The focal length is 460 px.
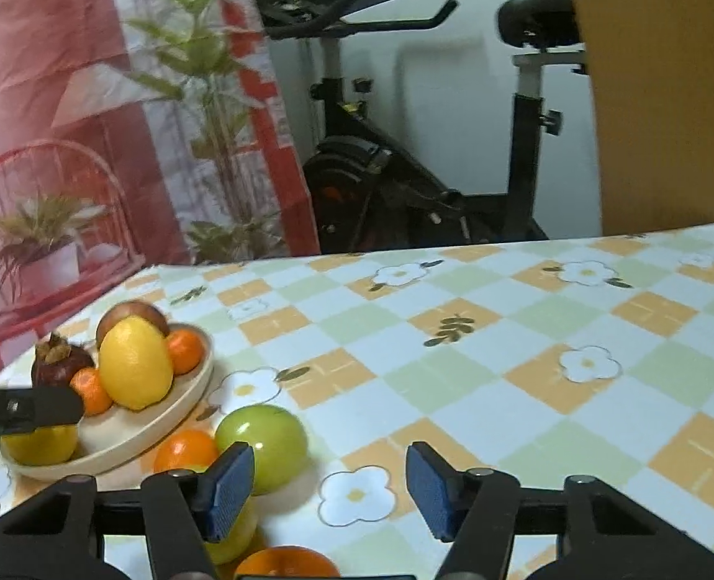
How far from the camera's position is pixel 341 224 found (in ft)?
4.591

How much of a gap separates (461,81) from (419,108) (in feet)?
0.619

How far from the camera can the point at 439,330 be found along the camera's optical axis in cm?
34.3

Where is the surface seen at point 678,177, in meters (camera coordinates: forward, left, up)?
(0.469, -0.403, 0.152)

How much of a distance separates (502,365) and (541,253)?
0.654ft

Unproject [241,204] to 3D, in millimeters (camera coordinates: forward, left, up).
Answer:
(1181, 300, 228)

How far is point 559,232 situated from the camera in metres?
1.228

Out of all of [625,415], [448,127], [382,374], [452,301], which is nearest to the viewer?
[625,415]

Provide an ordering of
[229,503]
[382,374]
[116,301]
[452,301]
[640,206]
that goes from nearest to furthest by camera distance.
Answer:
[229,503]
[382,374]
[452,301]
[640,206]
[116,301]

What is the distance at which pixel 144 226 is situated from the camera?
1013mm

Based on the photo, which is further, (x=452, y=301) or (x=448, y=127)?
(x=448, y=127)

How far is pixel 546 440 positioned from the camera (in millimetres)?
217

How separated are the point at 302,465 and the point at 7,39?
1.076m

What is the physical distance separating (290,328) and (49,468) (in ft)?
0.749

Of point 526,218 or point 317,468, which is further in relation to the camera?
point 526,218

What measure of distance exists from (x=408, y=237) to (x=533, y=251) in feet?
2.784

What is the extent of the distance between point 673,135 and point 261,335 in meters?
0.532

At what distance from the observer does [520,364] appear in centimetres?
28.2

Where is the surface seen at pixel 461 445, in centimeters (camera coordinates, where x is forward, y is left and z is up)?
(23.0, -5.6, -8.0)

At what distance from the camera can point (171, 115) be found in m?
1.012

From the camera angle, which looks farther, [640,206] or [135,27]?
[135,27]

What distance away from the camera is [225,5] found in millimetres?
1044

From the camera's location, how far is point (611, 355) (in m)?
0.266
